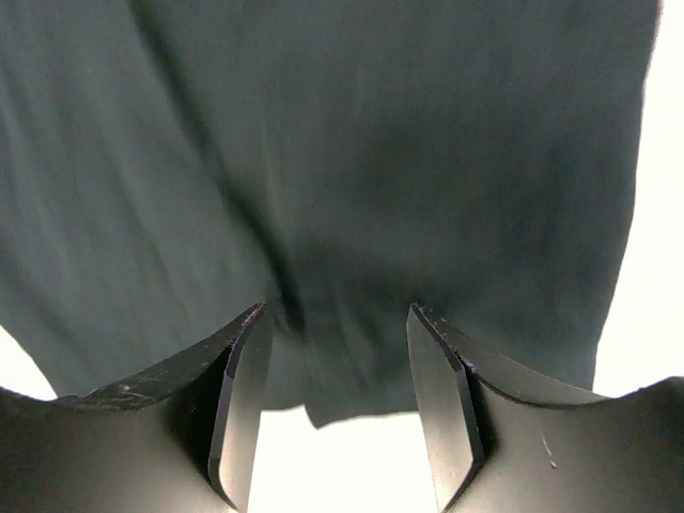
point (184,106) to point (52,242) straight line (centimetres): 8.9
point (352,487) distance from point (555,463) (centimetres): 20.7
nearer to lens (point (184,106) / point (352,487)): point (184,106)
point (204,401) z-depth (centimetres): 8.0
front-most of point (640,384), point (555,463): point (555,463)
